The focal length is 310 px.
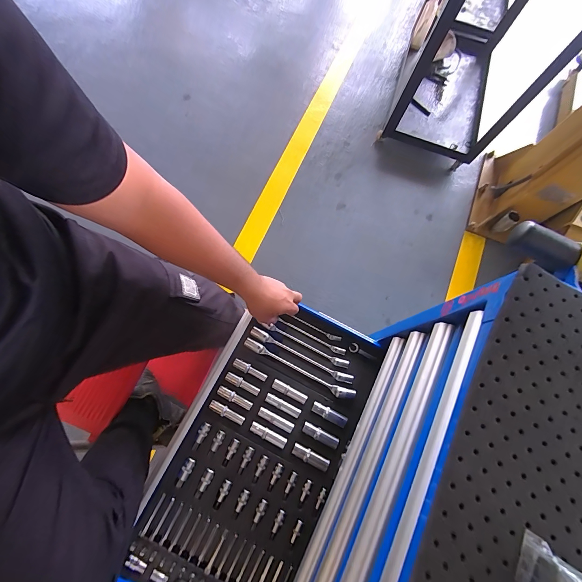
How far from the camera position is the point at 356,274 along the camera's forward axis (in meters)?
1.378

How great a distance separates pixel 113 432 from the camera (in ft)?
1.973

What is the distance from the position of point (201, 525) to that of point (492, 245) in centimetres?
159.5

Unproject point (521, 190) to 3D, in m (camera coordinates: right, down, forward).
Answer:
(1.007, -0.437, 1.334)

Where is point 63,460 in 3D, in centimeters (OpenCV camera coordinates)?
(-32.1, 23.9, 43.1)

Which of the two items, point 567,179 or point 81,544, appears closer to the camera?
point 81,544

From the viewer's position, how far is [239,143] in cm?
156.1

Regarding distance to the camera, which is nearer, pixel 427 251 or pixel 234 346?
pixel 234 346

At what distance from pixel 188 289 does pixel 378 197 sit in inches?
47.18

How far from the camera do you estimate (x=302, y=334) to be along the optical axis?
680mm

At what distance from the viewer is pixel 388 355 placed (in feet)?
2.009

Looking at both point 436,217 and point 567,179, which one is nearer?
point 567,179

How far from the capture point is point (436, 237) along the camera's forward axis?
1462 mm

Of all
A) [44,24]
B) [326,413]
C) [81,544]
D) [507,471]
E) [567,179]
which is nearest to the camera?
[507,471]

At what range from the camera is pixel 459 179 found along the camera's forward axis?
156.3 centimetres

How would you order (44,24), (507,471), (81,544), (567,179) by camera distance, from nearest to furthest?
1. (507,471)
2. (81,544)
3. (567,179)
4. (44,24)

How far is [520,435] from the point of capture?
0.895 feet

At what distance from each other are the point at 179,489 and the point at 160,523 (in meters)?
0.062

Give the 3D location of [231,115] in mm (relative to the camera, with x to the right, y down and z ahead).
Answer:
(-307, -910, 1585)

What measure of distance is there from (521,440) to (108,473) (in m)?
0.599

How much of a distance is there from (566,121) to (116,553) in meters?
1.860

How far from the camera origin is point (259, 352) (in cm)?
66.1

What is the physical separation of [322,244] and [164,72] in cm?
120.5
